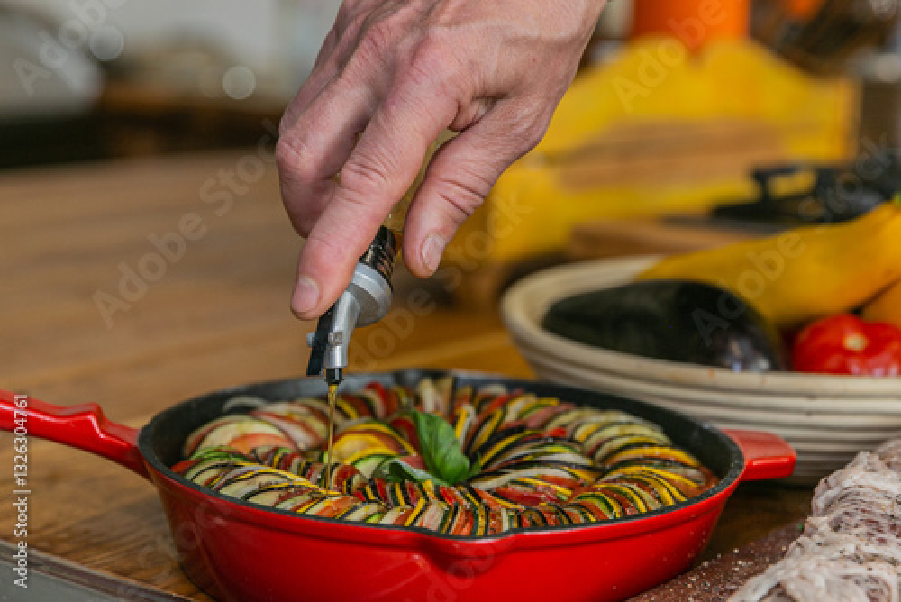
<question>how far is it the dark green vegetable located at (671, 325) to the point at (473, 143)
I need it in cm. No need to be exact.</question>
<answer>28 centimetres</answer>
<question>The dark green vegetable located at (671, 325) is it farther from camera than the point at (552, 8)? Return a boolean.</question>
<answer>True</answer>
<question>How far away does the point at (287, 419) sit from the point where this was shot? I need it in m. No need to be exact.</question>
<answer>0.95 metres</answer>
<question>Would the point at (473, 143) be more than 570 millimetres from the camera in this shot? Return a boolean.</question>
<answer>True</answer>
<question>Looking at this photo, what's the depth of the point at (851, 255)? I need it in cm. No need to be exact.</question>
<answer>111 centimetres</answer>
